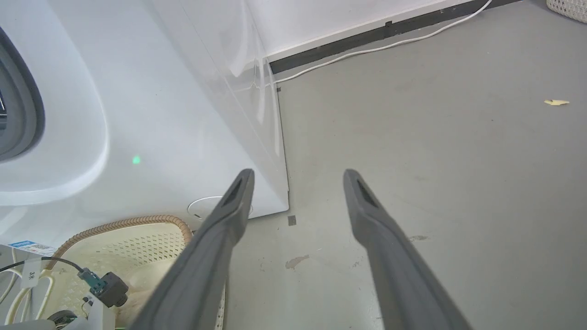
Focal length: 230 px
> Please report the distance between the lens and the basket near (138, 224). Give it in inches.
14.8
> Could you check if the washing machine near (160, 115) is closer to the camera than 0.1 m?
no
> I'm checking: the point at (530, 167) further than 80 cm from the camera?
no
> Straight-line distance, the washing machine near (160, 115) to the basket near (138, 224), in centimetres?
25.3
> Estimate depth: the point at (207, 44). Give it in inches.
9.3
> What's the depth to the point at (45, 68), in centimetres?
19.1
